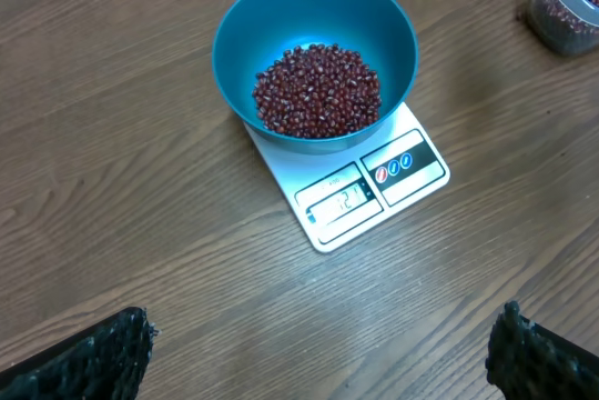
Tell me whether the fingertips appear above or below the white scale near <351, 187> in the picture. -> Below.
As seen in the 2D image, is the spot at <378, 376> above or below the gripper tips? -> Below.
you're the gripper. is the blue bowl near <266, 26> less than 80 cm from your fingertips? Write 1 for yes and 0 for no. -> 1
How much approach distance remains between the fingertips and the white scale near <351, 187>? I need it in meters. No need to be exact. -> 0.25 m.
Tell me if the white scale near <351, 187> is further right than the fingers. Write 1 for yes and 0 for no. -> 1
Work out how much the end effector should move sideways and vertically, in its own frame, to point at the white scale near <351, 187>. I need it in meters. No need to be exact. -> 0.02 m to the right / 0.07 m down.
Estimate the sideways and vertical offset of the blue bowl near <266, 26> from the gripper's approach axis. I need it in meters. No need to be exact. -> 0.06 m to the left / 0.07 m up.
